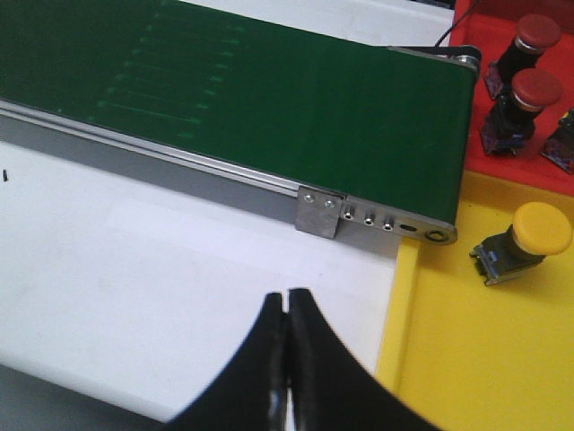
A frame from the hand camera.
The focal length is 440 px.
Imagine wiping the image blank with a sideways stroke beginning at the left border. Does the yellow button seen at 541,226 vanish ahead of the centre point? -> No
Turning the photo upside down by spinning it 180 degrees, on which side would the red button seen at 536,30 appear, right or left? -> Left
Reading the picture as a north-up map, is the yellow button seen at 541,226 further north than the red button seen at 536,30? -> No
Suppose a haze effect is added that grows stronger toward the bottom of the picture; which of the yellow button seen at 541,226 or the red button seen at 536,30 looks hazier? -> The yellow button
